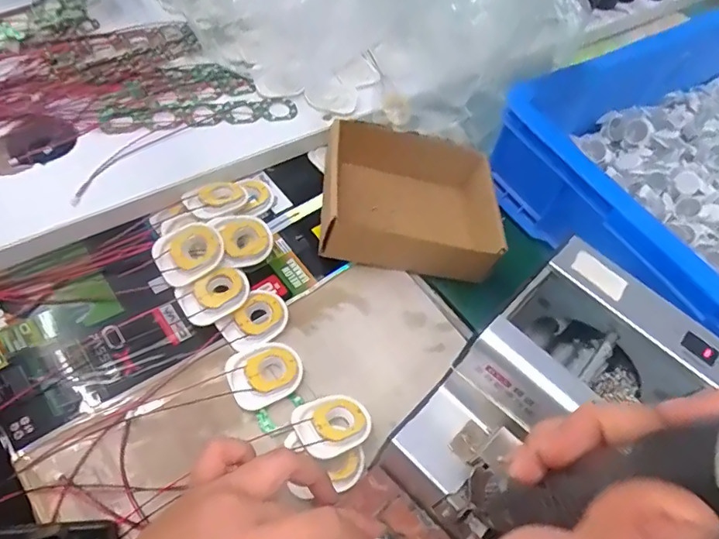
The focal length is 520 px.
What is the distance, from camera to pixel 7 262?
1.413 ft

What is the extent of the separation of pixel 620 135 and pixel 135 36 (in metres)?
0.558

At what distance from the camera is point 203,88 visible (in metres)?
0.545

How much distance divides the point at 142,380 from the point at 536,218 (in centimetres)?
40.0

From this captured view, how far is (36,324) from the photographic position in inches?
15.94

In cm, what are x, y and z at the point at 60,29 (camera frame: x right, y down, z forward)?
(-32.2, -25.8, 55.5)

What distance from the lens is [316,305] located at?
0.457 metres

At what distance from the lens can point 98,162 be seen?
0.477 meters

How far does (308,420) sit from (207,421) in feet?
0.251

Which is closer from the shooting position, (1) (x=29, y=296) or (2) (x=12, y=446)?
(2) (x=12, y=446)

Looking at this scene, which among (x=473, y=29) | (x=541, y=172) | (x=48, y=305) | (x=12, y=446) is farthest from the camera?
(x=473, y=29)

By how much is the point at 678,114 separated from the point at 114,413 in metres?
0.688

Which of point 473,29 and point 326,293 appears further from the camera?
point 473,29

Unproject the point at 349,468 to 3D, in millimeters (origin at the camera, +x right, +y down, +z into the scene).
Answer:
(-7, 146, 377)

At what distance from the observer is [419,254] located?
46.1cm

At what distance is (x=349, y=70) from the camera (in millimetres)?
594

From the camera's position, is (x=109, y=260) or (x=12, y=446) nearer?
(x=12, y=446)

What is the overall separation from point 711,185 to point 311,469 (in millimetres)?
535

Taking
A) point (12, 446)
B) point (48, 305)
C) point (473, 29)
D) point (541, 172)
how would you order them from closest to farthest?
point (12, 446) → point (48, 305) → point (541, 172) → point (473, 29)

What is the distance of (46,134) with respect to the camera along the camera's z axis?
48.6 cm

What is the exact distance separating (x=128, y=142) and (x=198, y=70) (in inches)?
4.90

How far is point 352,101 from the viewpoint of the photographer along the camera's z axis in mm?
579

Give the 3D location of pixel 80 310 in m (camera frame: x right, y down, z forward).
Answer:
(-0.226, 0.033, 0.418)
